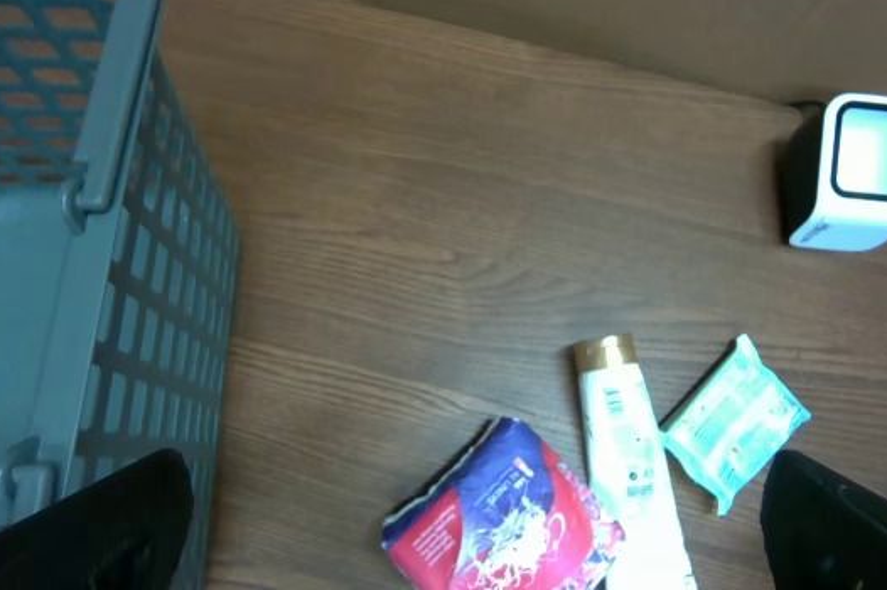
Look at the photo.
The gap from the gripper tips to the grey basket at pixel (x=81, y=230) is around 185 millimetres.
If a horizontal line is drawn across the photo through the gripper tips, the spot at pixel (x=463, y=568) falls below it.
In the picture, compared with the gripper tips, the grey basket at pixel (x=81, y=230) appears higher.
